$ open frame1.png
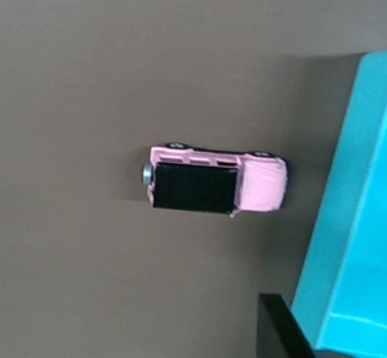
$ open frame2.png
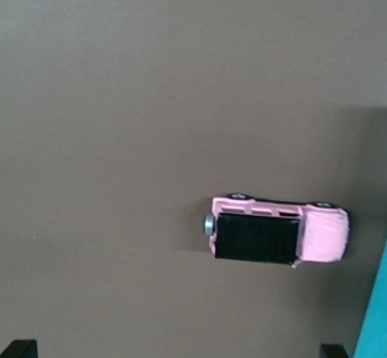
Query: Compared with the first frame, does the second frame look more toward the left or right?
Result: left
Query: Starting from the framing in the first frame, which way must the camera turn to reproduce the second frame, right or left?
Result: left
